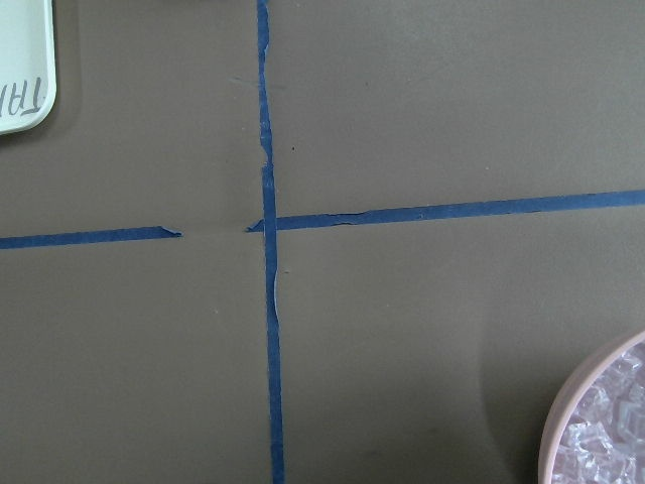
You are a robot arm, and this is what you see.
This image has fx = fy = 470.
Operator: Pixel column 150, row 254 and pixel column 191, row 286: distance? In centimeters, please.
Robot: Best guess: 4.5 cm.
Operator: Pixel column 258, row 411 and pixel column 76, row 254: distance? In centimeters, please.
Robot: Best guess: 20.0 cm.
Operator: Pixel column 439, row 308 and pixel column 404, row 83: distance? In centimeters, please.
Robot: Best guess: 16.8 cm.
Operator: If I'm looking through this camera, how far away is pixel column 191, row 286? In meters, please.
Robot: Pixel column 191, row 286 sits about 0.370 m away.
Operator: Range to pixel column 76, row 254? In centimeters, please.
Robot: I'd say 39.0 cm.
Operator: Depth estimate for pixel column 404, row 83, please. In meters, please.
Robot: 0.349 m or so.
